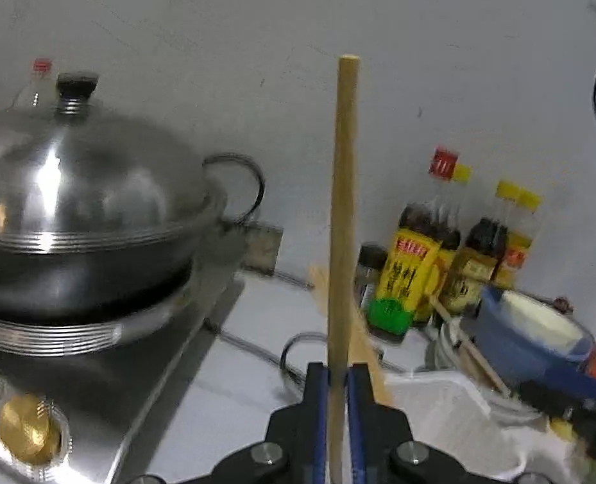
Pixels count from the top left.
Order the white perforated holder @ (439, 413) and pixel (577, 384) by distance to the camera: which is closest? pixel (577, 384)
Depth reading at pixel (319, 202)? 590 mm
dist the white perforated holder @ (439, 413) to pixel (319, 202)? 376 mm
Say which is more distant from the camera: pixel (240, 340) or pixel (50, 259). pixel (240, 340)
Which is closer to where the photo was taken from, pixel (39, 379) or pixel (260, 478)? pixel (260, 478)
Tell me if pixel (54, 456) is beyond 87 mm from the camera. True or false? true
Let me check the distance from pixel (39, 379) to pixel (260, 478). 239 mm
